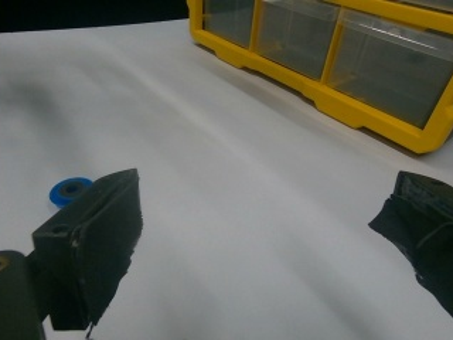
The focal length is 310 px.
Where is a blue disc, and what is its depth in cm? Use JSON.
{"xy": [70, 187], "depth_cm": 21.4}
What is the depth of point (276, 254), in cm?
19.2
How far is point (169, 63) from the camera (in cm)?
42.9
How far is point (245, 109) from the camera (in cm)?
34.1
